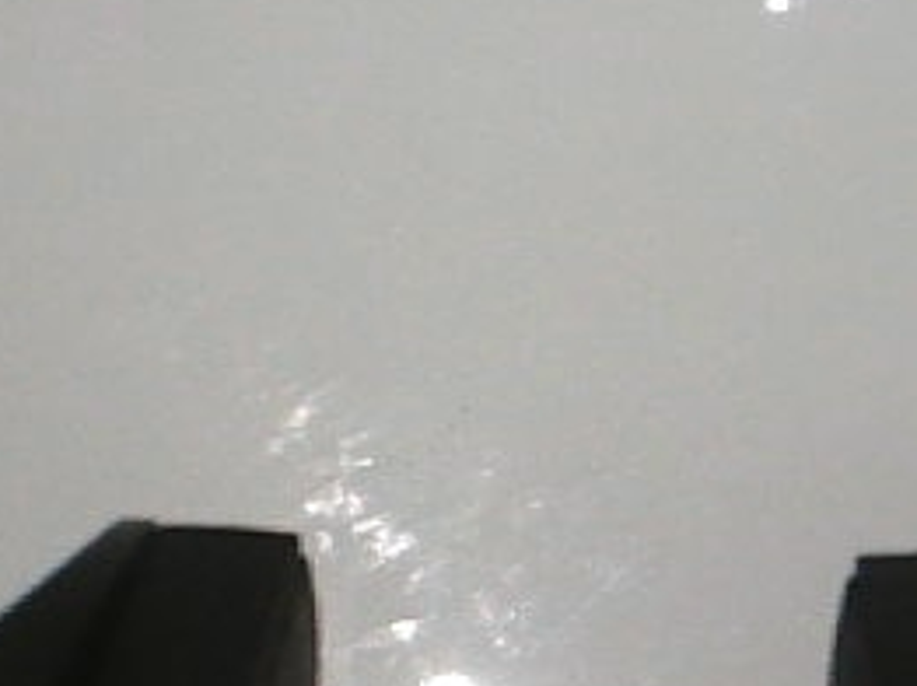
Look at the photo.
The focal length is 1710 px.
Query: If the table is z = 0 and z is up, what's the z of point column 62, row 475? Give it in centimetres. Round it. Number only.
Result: 0
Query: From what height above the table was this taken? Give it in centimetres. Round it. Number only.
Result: 40
